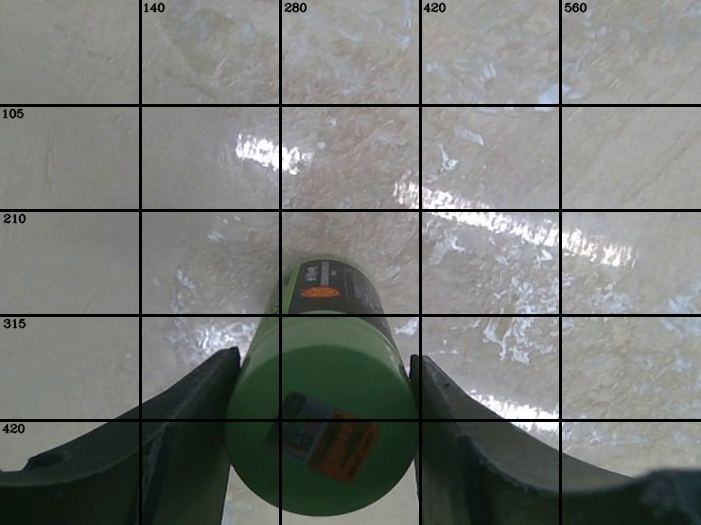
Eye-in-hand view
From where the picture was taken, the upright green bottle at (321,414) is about 12 cm away.
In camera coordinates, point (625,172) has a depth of 22 cm.
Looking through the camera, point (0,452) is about 23 cm away.
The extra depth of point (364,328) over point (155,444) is 5 cm.
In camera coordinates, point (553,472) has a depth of 6 cm.
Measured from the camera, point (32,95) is 21 cm away.
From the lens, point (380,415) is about 12 cm away.
